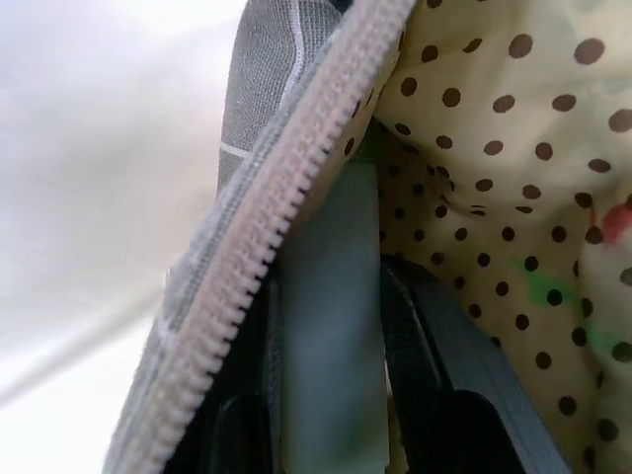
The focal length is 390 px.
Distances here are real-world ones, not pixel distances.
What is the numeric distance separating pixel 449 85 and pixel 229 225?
50mm

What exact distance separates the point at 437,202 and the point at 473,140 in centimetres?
2.1

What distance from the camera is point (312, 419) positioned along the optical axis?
86mm

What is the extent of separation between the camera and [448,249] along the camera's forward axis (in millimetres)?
96

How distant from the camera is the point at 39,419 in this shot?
0.168 meters

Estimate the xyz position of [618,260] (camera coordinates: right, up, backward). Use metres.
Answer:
(0.051, -0.004, -0.064)

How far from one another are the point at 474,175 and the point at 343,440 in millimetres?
65

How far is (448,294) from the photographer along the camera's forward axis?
0.241ft

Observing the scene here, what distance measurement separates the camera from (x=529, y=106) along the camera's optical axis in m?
0.070

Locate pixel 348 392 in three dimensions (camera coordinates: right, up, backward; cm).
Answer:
(0.8, -3.5, -8.8)

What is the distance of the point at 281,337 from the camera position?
0.084 m

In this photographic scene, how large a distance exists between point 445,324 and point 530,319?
0.032m

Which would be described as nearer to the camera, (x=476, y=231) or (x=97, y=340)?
(x=476, y=231)

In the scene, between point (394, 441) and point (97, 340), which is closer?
point (394, 441)

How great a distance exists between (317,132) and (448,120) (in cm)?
3.5

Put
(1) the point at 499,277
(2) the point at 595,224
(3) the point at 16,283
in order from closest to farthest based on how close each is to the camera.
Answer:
(2) the point at 595,224 → (1) the point at 499,277 → (3) the point at 16,283

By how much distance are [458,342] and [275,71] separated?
0.064 meters

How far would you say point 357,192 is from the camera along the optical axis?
87 mm

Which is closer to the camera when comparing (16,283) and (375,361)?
(375,361)

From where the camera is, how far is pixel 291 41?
3.14 inches

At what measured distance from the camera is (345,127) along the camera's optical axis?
2.39 inches

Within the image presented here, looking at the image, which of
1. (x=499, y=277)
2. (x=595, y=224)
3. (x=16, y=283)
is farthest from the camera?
(x=16, y=283)

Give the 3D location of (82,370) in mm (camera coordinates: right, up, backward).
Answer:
(-105, -61, -177)
